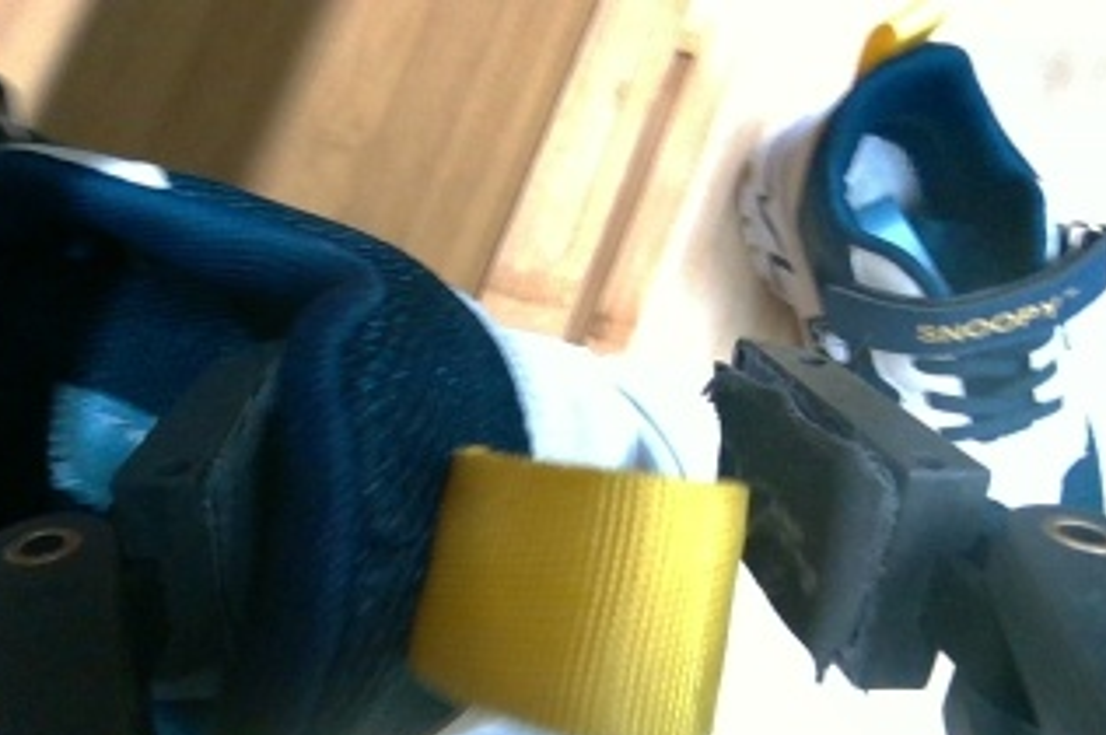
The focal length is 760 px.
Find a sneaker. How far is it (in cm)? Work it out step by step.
Position in the image: (911, 253)
Edges: (822, 117), (1098, 461)
Size in the image = sqrt((1098 - 822)^2 + (461 - 117)^2) = 441 px
True size: about 16.1 cm
Depth = focal length * true size / size in the image = 760 * 16.1 / 441 = 27.7 cm
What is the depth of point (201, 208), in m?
0.12
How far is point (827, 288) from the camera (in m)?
0.29
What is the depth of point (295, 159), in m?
0.22
